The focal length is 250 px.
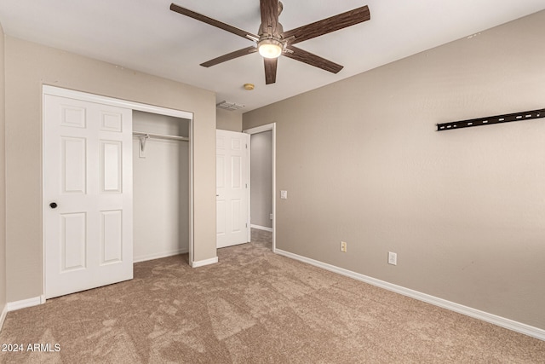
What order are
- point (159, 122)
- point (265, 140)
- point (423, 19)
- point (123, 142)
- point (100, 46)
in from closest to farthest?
point (423, 19), point (100, 46), point (123, 142), point (159, 122), point (265, 140)

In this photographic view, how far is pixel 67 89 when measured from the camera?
8.73ft

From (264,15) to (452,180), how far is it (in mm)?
2209

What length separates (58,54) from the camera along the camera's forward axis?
102 inches

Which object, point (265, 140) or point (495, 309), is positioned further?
point (265, 140)

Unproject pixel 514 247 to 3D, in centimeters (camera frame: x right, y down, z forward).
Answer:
(201, 54, 211)

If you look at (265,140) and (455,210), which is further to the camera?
(265,140)

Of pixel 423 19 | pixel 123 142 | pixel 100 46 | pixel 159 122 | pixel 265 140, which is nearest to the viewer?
pixel 423 19

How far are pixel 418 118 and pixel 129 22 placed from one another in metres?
2.86

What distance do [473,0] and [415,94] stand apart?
906 millimetres

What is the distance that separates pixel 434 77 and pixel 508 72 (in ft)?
1.83

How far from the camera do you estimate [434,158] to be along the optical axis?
255 cm

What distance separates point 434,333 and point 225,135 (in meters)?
3.94

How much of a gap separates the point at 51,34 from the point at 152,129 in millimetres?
1685

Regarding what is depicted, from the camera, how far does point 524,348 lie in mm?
1879

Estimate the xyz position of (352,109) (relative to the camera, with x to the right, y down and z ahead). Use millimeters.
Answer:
(1021, -919, 3227)

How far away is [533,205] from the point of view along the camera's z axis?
2.04 m

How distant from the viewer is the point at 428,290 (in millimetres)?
2568

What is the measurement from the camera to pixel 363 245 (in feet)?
10.2

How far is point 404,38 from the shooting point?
238 cm

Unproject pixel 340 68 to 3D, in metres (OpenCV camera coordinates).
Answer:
(0.61, -1.02, 2.29)

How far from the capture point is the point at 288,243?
13.4 ft

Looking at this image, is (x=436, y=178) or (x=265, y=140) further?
(x=265, y=140)
